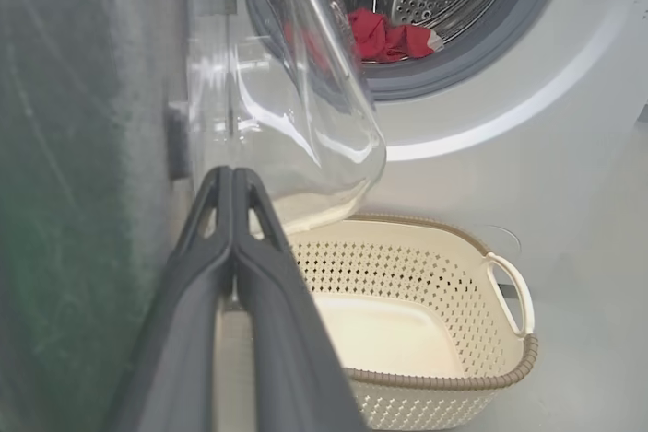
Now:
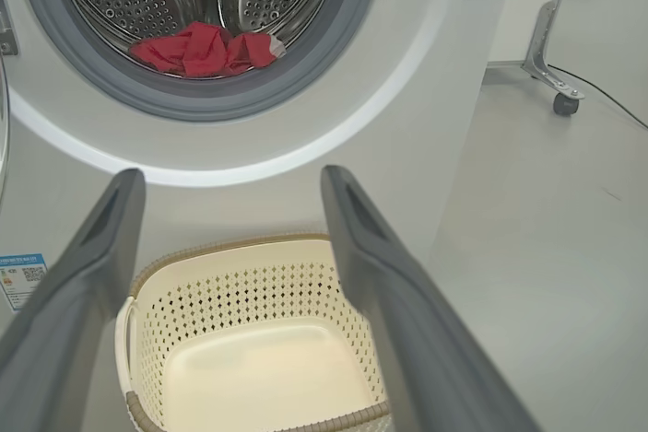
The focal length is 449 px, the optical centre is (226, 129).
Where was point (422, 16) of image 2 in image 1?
[594, 30]
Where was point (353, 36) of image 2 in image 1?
[517, 40]
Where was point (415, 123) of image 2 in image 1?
[563, 135]
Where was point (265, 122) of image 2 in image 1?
[411, 108]
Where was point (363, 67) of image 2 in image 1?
[521, 72]
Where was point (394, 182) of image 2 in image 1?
[527, 191]
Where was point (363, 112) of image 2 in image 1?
[512, 115]
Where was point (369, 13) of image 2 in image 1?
[538, 20]
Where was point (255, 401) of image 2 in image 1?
[353, 359]
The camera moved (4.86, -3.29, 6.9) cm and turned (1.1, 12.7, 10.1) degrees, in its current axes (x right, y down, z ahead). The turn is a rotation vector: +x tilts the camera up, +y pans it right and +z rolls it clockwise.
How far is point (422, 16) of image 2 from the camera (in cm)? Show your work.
Match in image 1: (594, 30)
Lens distortion: too large to triangulate
Depth by eye: about 43.5 cm
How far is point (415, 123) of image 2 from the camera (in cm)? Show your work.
Match in image 1: (563, 135)
Lens distortion: too large to triangulate
Depth by eye: about 49.7 cm
